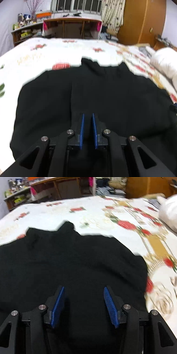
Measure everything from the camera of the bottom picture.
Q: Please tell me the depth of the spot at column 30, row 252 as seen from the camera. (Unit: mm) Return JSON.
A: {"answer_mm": 242}
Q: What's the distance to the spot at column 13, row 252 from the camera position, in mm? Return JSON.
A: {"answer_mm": 243}
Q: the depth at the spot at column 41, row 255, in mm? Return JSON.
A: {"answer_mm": 230}
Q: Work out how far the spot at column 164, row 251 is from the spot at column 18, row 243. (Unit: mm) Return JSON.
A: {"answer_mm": 556}
